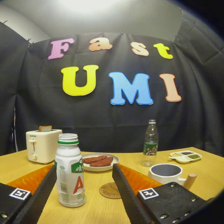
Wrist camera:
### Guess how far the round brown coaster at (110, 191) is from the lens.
Roughly 0.244m.

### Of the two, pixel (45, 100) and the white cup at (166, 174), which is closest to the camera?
The white cup at (166, 174), it seems.

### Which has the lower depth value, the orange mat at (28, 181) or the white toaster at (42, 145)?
The orange mat, it seems.

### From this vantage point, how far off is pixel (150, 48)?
Depth: 0.941m.

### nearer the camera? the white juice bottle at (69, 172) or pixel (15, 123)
The white juice bottle at (69, 172).

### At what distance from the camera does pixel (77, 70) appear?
Close to 0.879m.

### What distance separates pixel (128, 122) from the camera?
Roughly 0.825m.

